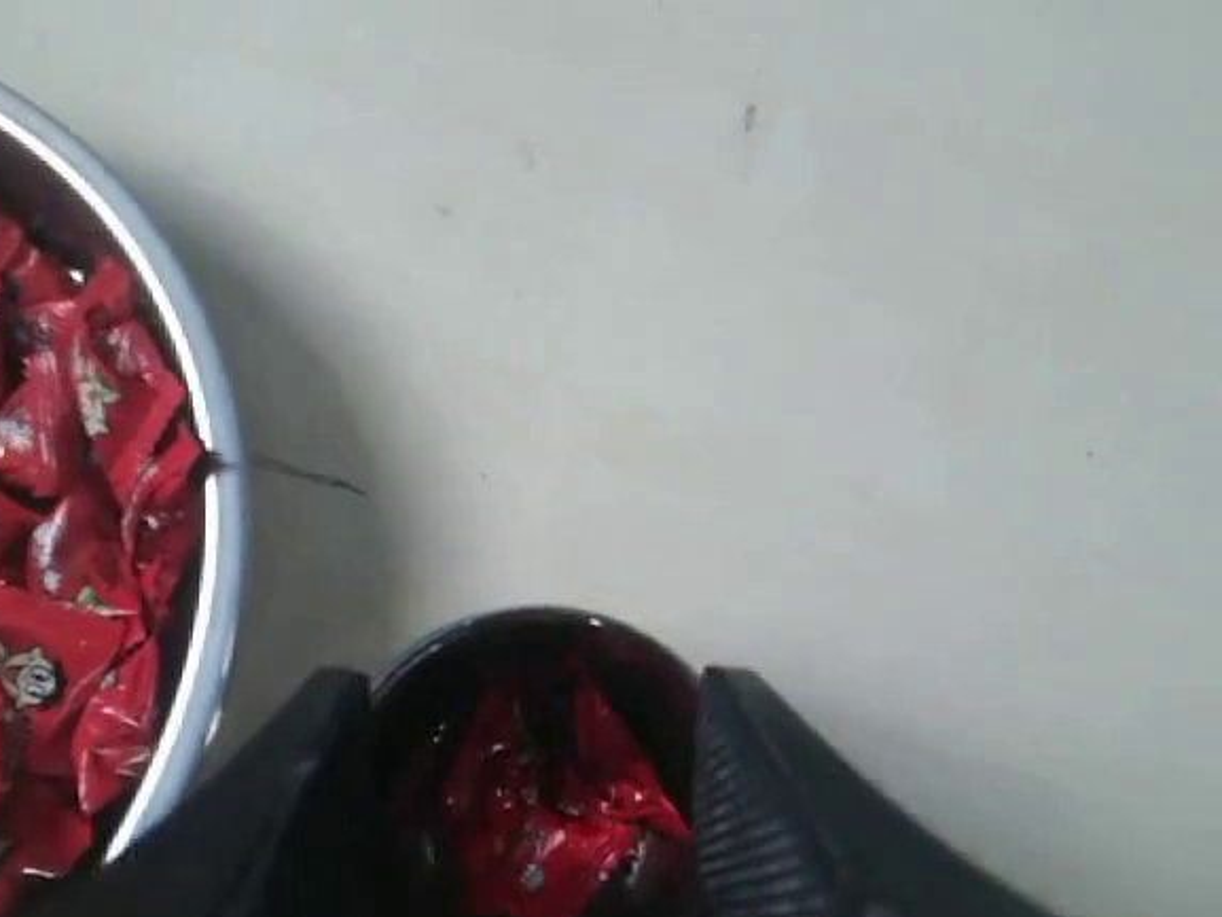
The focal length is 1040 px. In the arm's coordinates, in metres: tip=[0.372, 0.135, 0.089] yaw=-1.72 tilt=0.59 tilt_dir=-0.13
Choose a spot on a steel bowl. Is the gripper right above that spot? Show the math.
Steel bowl: at (58, 185)
Where the gripper would land: (533, 730)
Error right in the image ≈ -0.103 m
Error up in the image ≈ 0.110 m
Image right, in the arm's axes = (cos(yaw), sin(yaw)) = (cos(-1.72), sin(-1.72)) = (-0.149, -0.989)
Image up, in the arm's axes = (-sin(yaw), cos(yaw)) = (0.989, -0.149)
Move = error right * image right + error up * image up = -0.103 * (-0.149, -0.989) + 0.110 * (0.989, -0.149) = (0.124, 0.085) m
Goal = tip + move = (0.372, 0.135) + (0.124, 0.085) = (0.496, 0.220) m
Length of the move = sqrt(0.124^2 + 0.085^2) = 0.150 m
Lined up (within 0.02 m)? 0.150 >= 0.02, so no
